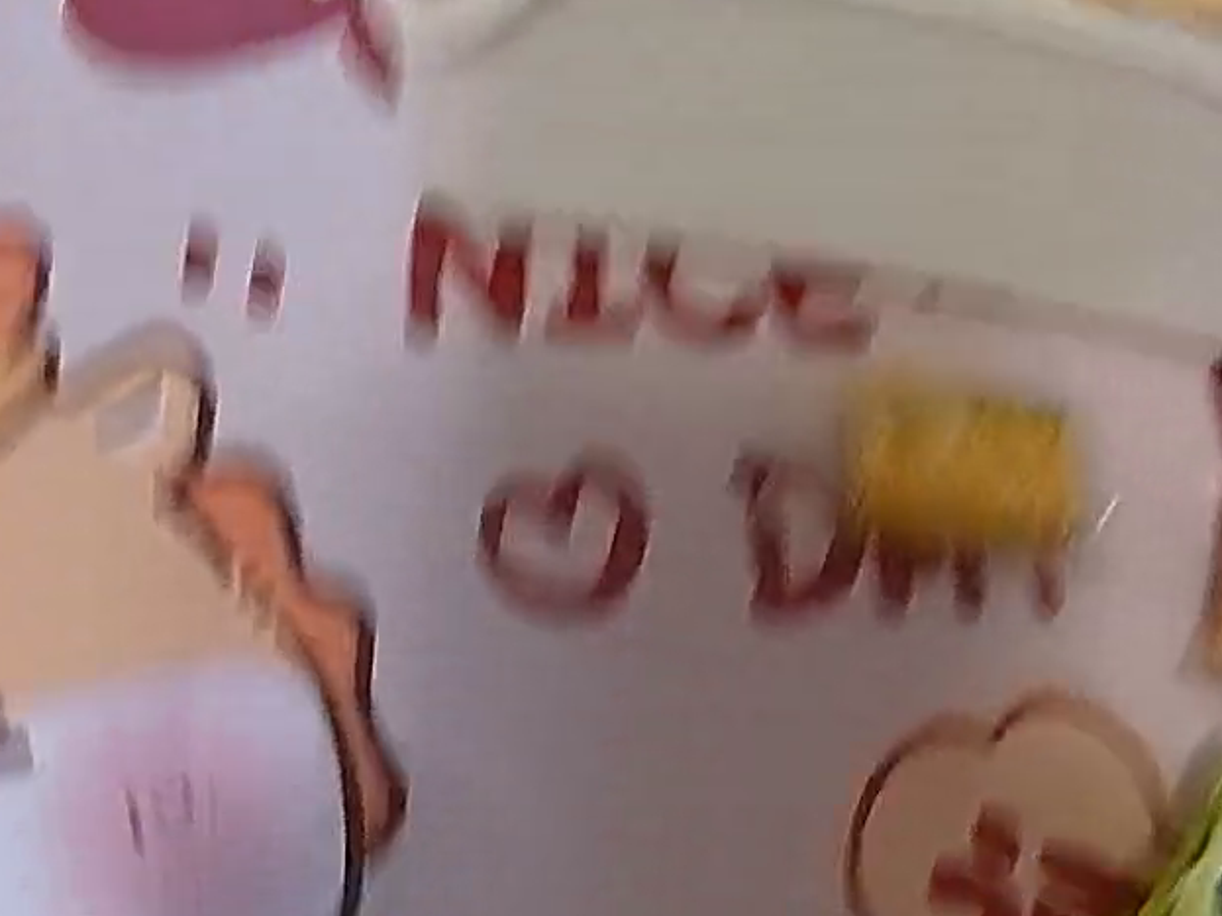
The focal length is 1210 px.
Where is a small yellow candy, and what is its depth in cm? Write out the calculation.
Pixel: (942, 461)
Edge pixels: (959, 548), (962, 389)
Span in pixels = √((962 − 959)² + (548 − 389)²) = 159 px
Real span ≈ 2.9 cm
Distance from the camera = focal length × real span ÷ span in pixels = 1210 × 2.9 ÷ 159 = 22.1 cm
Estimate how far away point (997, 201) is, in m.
0.198
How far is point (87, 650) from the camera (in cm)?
19.3
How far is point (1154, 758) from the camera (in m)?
0.209
